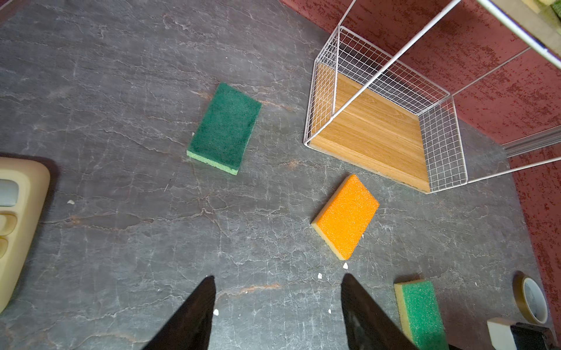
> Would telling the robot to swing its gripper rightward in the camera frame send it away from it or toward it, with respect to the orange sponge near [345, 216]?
toward it
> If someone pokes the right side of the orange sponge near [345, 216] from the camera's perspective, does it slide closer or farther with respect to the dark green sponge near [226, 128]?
closer
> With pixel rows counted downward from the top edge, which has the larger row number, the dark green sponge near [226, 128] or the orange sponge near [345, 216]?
the orange sponge
